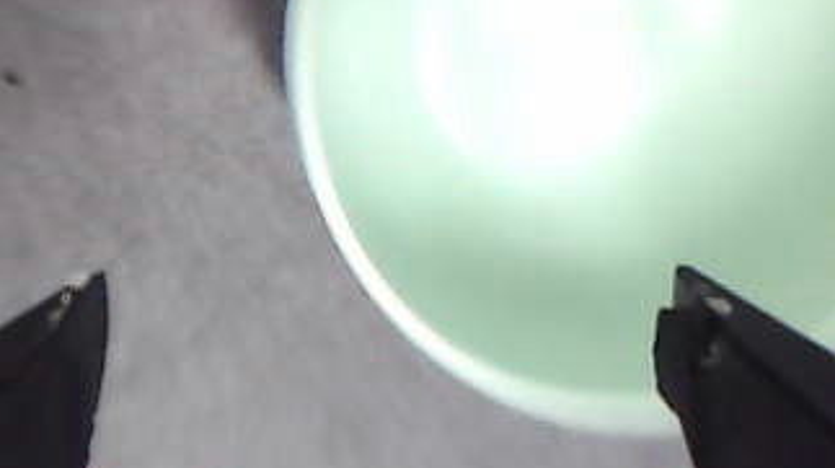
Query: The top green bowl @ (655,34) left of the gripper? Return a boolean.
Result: False
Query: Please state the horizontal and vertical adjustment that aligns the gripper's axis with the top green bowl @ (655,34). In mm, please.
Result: Right by 67 millimeters / down by 22 millimeters.
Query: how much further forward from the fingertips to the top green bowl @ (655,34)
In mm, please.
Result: 163 millimeters.
